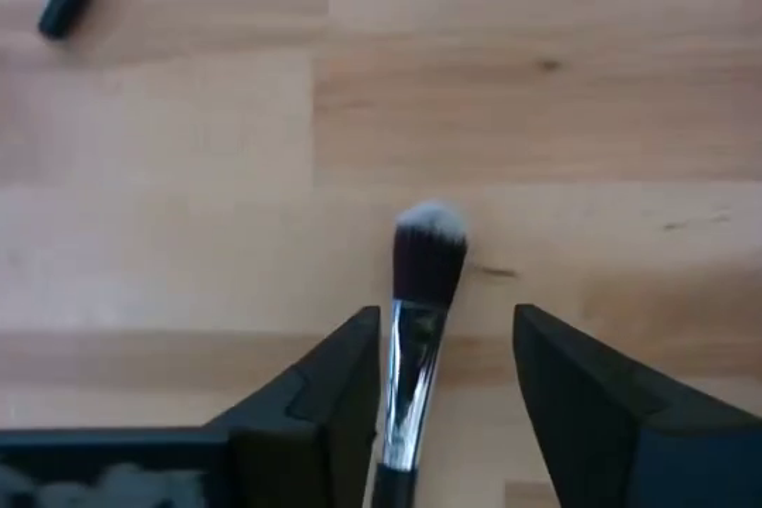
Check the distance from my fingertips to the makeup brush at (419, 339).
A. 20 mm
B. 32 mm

A

